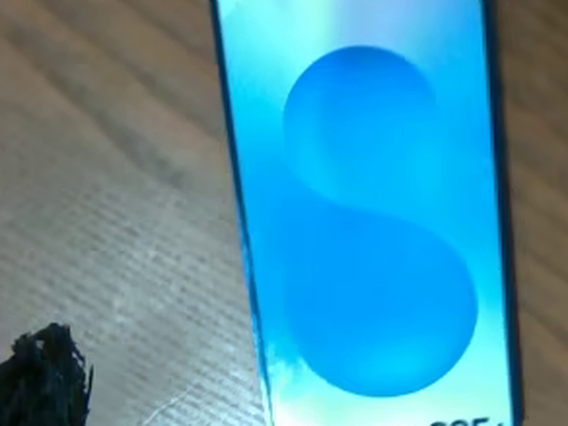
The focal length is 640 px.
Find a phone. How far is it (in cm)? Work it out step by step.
Pixel: (355, 22)
Endpoints: (239, 221), (507, 198)
Apparent span = sqrt((507 - 239)^2 + (221 - 198)^2) = 269 px
Actual span: about 7.6 cm
Distance from the camera = focal length * actual span / apparent span = 640 * 7.6 / 269 = 18.1 cm
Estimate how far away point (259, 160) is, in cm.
17.6
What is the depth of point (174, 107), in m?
0.184
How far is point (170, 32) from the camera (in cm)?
18.1
